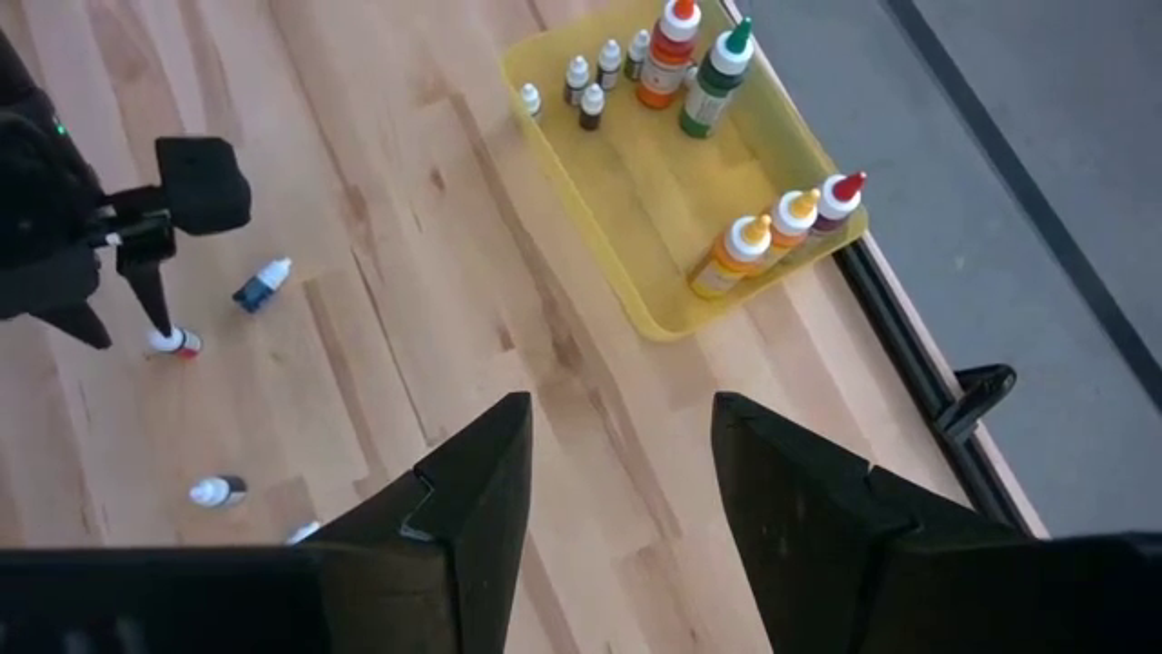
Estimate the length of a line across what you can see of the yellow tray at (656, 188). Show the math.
True span: about 20.5 cm
Edges: (568, 208), (779, 88)
Span in pixels = sqrt((779 - 568)^2 + (208 - 88)^2) = 243 px
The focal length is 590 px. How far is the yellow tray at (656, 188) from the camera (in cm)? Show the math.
Distance from the camera = focal length * true span / span in pixels = 590 * 20.5 / 243 = 49.8 cm
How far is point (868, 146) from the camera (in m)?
1.535
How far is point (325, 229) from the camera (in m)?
0.465
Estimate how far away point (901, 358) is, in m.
0.465
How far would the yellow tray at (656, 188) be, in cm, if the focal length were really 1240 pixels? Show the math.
Distance from the camera = focal length * true span / span in pixels = 1240 * 20.5 / 243 = 104.6 cm
